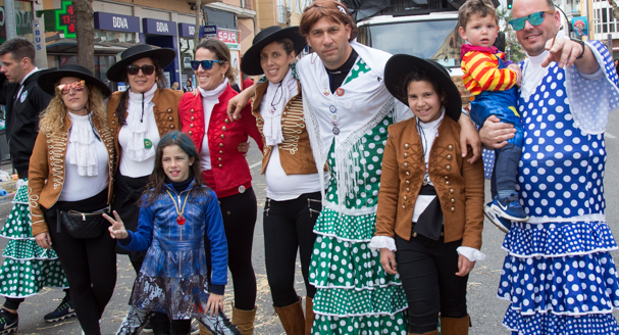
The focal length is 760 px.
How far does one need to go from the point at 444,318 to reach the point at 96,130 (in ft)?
7.57

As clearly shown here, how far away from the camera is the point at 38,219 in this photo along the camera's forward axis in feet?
14.7

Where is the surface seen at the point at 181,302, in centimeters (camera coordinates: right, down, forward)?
(-68, 72, 409)

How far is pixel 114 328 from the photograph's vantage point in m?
5.32

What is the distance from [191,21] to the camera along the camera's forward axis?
108 ft

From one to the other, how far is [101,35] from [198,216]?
23.1 meters

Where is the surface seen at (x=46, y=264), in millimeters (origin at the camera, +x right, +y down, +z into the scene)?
(-1775, 654, 5283)

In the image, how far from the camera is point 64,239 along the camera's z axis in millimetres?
4414

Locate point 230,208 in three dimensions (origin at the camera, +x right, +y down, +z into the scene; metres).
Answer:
(-0.44, 0.23, 4.35)

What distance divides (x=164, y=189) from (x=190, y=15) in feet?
98.2

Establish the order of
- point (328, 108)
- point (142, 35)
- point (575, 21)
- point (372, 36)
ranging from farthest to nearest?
point (142, 35) → point (372, 36) → point (328, 108) → point (575, 21)

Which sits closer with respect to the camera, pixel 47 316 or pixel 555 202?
pixel 555 202

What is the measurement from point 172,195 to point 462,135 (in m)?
1.64

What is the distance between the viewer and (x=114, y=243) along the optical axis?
4451 millimetres

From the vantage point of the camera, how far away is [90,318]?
4441mm

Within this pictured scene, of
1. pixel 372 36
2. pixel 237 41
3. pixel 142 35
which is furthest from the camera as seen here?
pixel 237 41

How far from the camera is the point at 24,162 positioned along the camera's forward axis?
5.15m

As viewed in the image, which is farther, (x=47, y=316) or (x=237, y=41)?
(x=237, y=41)

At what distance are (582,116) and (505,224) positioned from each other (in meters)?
0.59

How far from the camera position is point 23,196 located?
5389mm

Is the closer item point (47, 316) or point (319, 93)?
point (319, 93)

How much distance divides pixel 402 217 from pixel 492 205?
0.40 meters

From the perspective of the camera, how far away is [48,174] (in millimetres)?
4494
